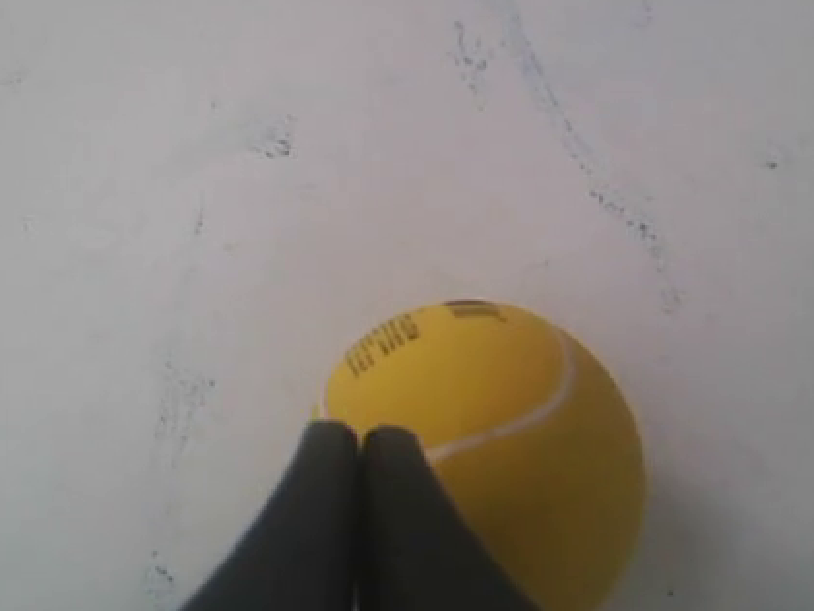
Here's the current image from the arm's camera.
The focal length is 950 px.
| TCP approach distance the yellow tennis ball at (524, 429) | 24 mm |
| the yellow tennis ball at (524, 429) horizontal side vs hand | right |
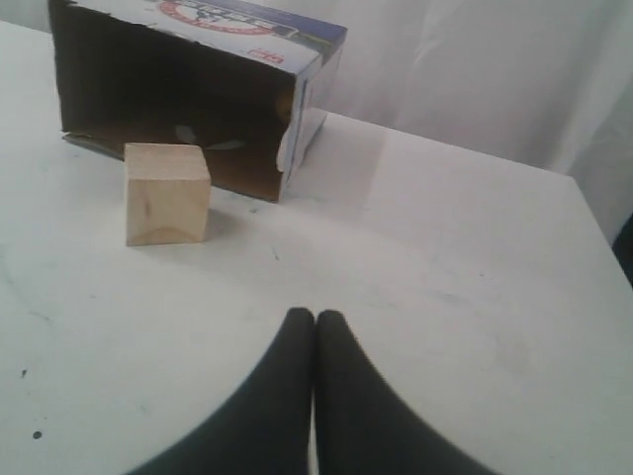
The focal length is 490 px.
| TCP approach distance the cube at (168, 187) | 251 mm |
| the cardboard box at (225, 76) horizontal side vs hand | left |
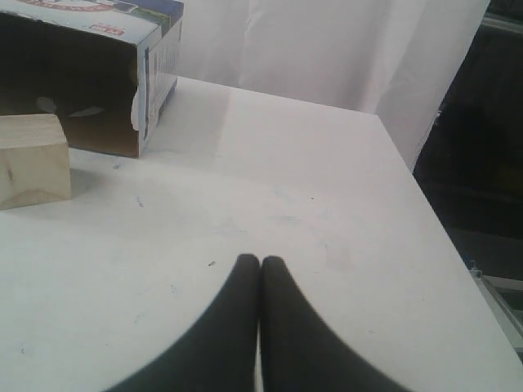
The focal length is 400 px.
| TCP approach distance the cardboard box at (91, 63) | 319 mm |
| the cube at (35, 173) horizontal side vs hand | left |
